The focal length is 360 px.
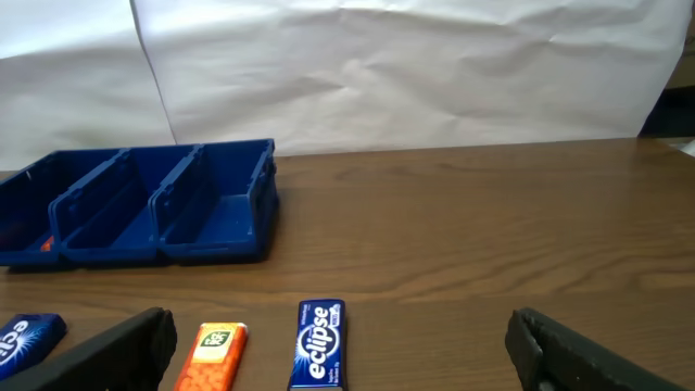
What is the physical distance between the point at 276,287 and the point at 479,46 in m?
0.467

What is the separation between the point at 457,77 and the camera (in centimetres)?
56.9

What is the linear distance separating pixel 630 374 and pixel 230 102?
1.945 feet

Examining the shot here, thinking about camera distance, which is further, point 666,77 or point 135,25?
point 666,77

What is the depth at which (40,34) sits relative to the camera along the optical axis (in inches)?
20.49

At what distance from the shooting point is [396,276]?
355 mm

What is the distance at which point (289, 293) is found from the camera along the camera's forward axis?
342mm

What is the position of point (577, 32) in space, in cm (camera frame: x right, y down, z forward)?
(35.6, -25.6, 54.2)

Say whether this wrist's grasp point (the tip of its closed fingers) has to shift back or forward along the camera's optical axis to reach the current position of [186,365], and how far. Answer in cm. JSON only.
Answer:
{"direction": "forward", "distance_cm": 15.8}

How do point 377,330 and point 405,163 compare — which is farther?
point 405,163

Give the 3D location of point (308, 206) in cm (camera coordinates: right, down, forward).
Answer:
(-4.9, 1.1, 47.7)

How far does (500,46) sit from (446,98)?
108 mm

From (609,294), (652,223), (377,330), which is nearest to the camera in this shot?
(377,330)

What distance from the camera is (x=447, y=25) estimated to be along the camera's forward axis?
0.528 metres

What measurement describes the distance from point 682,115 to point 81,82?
1002 mm

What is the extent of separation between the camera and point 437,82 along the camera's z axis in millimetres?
571

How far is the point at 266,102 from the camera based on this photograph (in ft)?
1.889

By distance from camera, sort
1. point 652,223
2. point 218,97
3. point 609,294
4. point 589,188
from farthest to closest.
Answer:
1. point 218,97
2. point 589,188
3. point 652,223
4. point 609,294

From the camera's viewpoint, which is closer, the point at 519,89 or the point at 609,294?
the point at 609,294

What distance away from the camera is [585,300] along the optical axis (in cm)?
31.6

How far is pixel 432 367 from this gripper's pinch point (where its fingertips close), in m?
0.205

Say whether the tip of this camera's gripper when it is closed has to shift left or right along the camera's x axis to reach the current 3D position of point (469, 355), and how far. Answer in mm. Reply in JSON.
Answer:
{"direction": "right", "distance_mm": 96}

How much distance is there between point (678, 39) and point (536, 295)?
53.4cm

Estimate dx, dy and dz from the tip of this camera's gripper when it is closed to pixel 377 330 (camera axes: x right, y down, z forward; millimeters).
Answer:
(27, 80, 200)

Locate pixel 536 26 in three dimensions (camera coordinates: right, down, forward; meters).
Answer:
(0.291, -0.262, 0.535)

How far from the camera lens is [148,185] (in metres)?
0.491

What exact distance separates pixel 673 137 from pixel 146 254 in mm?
844
